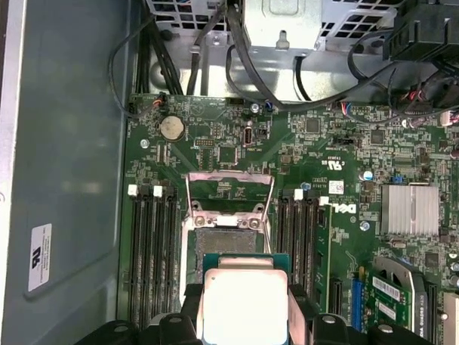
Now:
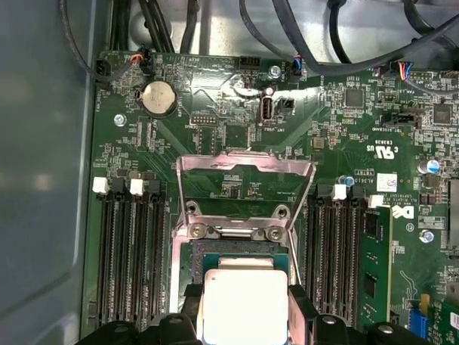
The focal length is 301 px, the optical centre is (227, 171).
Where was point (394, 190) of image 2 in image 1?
[341, 192]
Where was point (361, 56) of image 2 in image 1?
[319, 93]
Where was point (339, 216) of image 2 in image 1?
[300, 211]
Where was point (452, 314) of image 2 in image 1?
[373, 277]
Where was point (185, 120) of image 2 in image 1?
[190, 143]
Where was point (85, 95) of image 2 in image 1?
[120, 126]
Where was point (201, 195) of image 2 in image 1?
[202, 196]
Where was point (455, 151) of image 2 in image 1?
[386, 164]
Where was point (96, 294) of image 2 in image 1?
[129, 266]
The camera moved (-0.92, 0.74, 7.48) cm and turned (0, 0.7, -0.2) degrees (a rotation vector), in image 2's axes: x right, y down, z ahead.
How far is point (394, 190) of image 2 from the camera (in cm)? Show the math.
In image 1: (341, 192)
Lens distortion: small
Corrected for the turn = (341, 192) rotated by (0, -0.7, 0.2) degrees = (337, 192)
Shift in x = 337 - 394 = -57 px
Pixels from centre = 337 - 227 = 110 px
Depth = (focal length * move right - pixels from centre * move ahead) / shift = (301 * (-0.92) - 110 * 7.48) / (-57) = (-276.92 - 822.8) / (-57) = -1099.72 / (-57) = 19.3 cm
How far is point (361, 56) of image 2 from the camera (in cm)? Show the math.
In image 1: (319, 93)
Lens distortion: small
Corrected for the turn = (319, 93) rotated by (0, -0.7, 0.2) degrees = (315, 94)
Shift in x = 315 - 361 = -46 px
Pixels from centre = 315 - 227 = 88 px
Depth = (focal length * move right - pixels from centre * move ahead) / shift = (301 * (-0.92) - 88 * 7.48) / (-46) = (-276.92 - 658.24) / (-46) = -935.16 / (-46) = 20.3 cm
